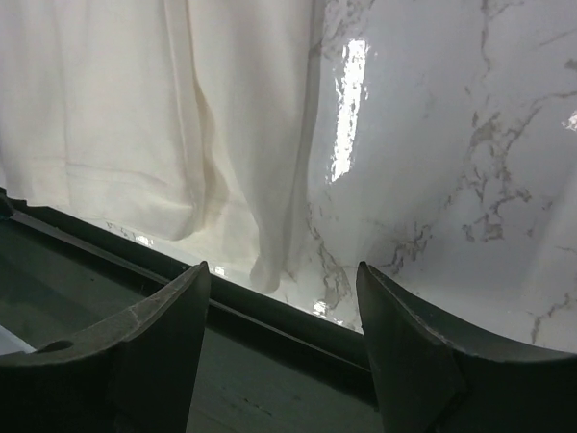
**Give me the depth of the spot at [449, 33]. Answer in inches. Digits only.**
4.4

**Can you tell how far the spot at [363, 209] is from the camera in inches? Digits only.**
5.6

**What's the length of the vector from the spot at [363, 209] to the spot at [539, 66] in inches? Digits only.**
2.7

**hey which is further back, the spot at [164, 307] or the spot at [380, 252]**
spot at [380, 252]

**depth of the spot at [198, 311]
Answer in inches. Digits only.**
5.1

